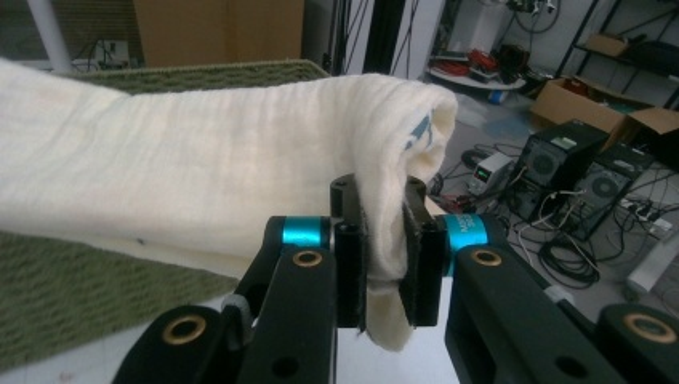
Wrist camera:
From where the camera is, is the spot at (564, 239) the more distant one compared to the spot at (69, 156)? -> yes
From where the camera is, is the spot at (349, 336) the more distant one compared to the spot at (40, 252)? -> yes
From where the camera is, is the spot at (127, 295) the more distant one compared to the spot at (319, 47)? -> no
what is distance of the spot at (276, 196) to the camera
(in cm) No need to be exact. -> 14 cm
How long would a straight line from the spot at (349, 336) to the spot at (276, 196) be? (in cm) No need to be exact. -> 22 cm
How far do you reckon the spot at (127, 295) is from the spot at (319, 47)? (in cm) No need to be exact. -> 230 cm
